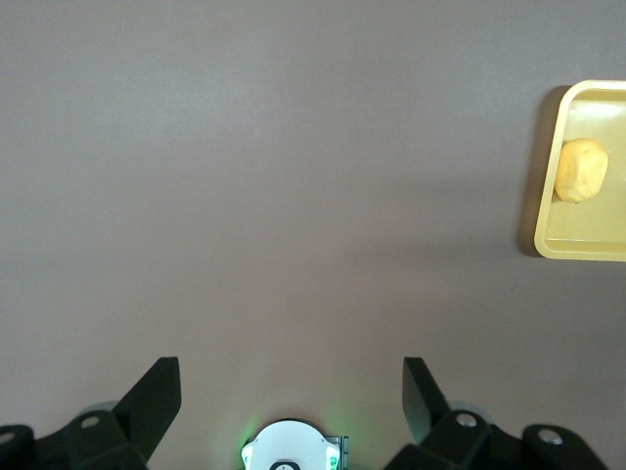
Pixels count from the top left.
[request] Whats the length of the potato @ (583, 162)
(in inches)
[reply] 4 in
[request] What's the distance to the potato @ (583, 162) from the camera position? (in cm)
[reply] 54 cm
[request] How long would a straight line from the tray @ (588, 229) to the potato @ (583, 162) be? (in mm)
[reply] 125 mm
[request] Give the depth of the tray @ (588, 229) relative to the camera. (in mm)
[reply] 600 mm
